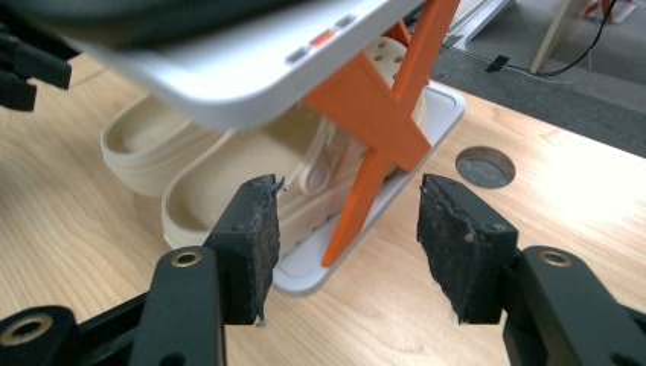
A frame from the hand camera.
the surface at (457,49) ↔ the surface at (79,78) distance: 153.3 centimeters
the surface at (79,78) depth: 44.8 centimeters
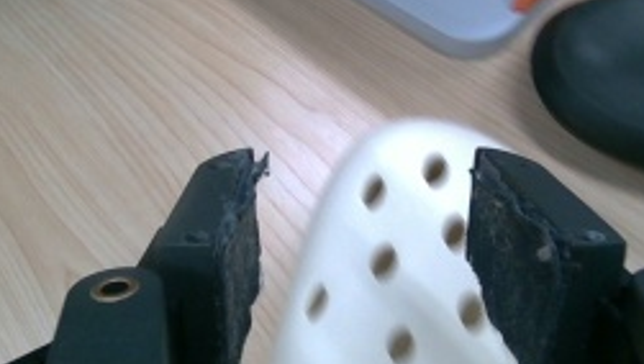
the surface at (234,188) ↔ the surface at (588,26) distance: 19.3 centimeters
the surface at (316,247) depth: 16.0 centimeters
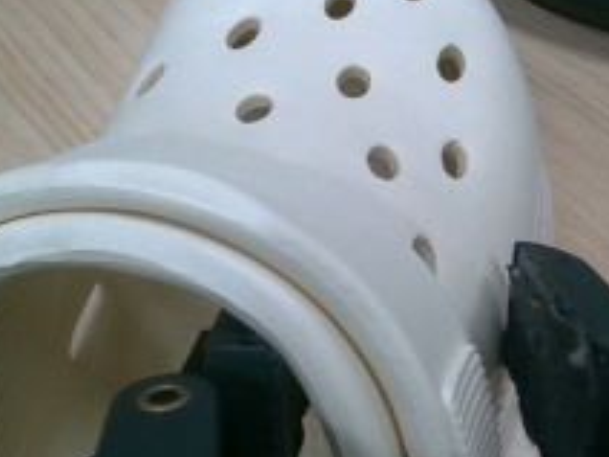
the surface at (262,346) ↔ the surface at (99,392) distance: 7.3 centimeters
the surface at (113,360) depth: 13.3 centimeters
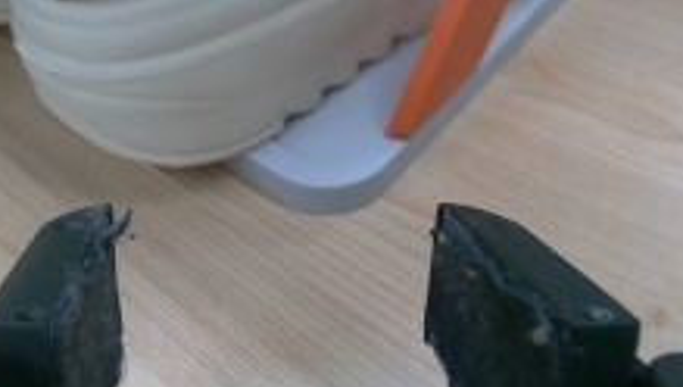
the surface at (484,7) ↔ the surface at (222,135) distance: 8.0 centimeters
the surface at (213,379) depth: 17.0 centimeters
